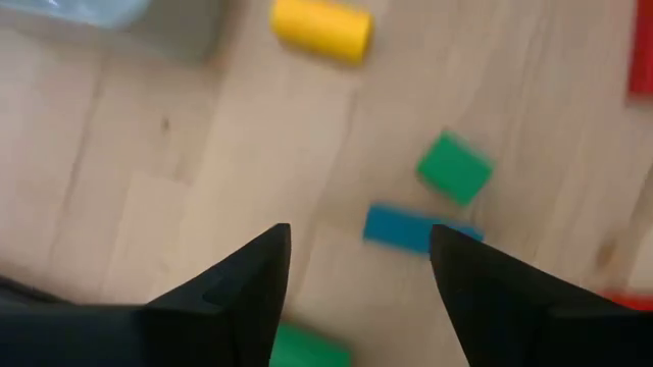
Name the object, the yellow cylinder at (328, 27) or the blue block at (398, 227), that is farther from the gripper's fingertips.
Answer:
yellow cylinder
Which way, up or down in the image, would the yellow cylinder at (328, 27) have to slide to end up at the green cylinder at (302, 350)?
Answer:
down
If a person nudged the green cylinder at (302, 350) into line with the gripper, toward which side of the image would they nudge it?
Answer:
right
